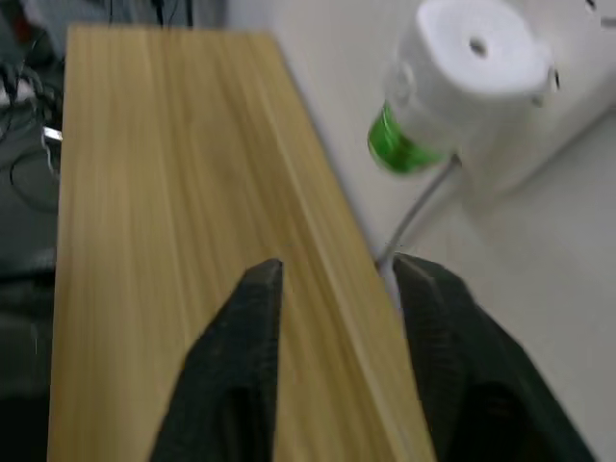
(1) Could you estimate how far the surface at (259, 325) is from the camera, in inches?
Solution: 2.7 inches.
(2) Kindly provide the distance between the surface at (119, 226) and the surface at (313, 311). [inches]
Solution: 8.2 inches.
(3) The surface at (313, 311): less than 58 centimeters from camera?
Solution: Yes.
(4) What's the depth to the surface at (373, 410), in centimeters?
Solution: 30.7 centimeters.
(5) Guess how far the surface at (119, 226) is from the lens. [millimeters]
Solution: 366 millimeters.
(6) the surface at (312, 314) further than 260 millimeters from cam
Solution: Yes.
